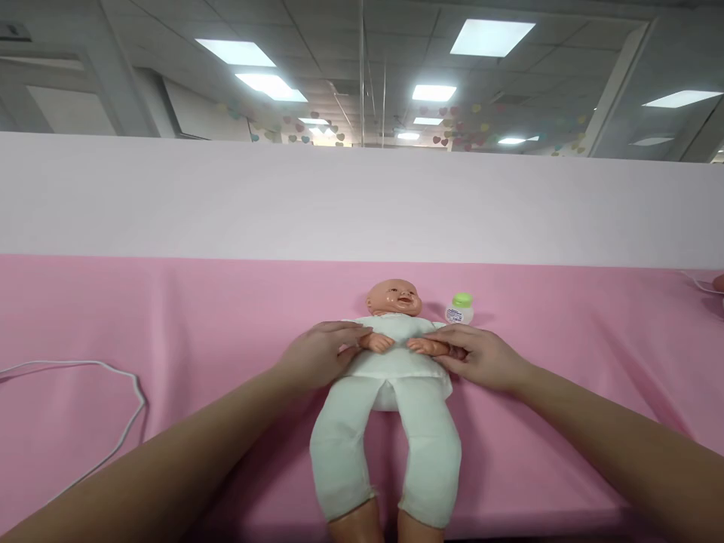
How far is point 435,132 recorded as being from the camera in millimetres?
4360

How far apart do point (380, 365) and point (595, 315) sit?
567 mm

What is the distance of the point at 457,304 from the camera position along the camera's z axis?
0.480 metres

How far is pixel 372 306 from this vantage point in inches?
19.28

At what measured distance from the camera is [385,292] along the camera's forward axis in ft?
1.582

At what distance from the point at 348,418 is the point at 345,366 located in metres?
0.087

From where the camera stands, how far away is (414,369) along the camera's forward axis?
0.334 metres

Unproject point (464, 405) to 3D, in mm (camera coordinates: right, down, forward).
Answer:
(149, 256, 329)

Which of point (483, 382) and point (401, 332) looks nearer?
point (483, 382)

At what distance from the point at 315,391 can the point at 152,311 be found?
0.540 metres

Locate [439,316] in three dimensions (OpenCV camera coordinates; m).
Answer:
(0.182, 0.140, 0.537)

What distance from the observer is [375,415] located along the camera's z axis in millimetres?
328

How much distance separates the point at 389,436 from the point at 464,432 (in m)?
0.098

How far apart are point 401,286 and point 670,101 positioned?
2741 mm

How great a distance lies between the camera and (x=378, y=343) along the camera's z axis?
1.192ft

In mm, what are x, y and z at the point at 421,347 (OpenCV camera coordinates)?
(90, 149, 345)

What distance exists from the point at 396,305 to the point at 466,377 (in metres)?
0.191

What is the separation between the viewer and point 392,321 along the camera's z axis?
1.462ft

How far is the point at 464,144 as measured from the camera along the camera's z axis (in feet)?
6.318
